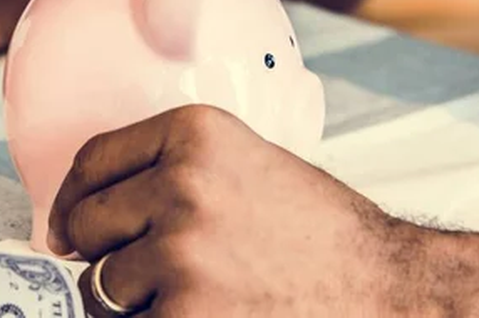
Which is farther out, point (397, 141) or point (71, 56)? Answer: Point (397, 141).
Please compute the straight-line distance between point (34, 149) and the pink piggy bank at (158, 46). Answer: 6.9 cm.
What's the depth to the pink piggy bank at (158, 46)? Answer: 83.3 cm.
depth from camera for point (218, 15) Answer: 83.9 cm.
Could you estimate how far point (34, 149) is from the camera? Answer: 86.0 cm.
